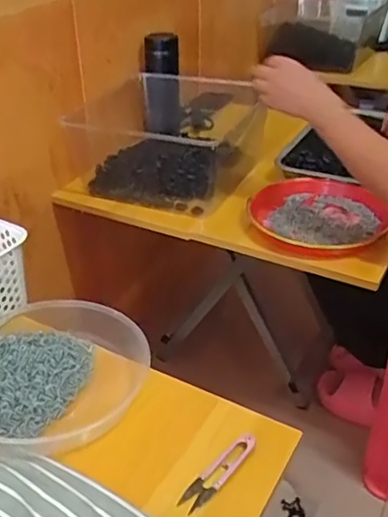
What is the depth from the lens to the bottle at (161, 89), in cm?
117.1
